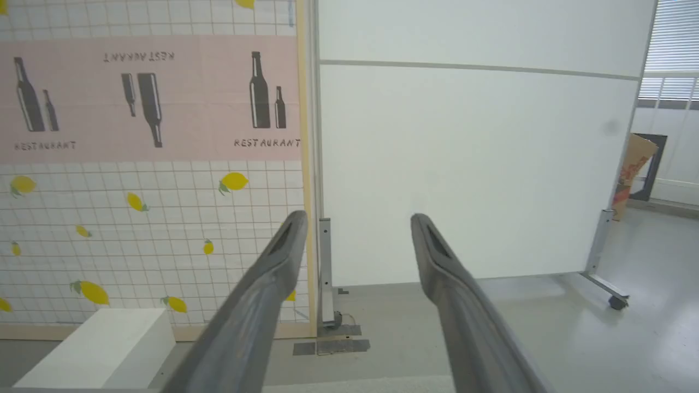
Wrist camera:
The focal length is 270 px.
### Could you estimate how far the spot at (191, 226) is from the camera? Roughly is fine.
roughly 77 cm

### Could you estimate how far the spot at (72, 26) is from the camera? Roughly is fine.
roughly 61 cm

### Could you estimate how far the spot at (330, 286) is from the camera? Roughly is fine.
roughly 105 cm

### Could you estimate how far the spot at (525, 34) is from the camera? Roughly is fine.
roughly 85 cm

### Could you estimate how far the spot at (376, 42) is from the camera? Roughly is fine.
roughly 83 cm

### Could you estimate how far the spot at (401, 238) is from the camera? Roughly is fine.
roughly 103 cm

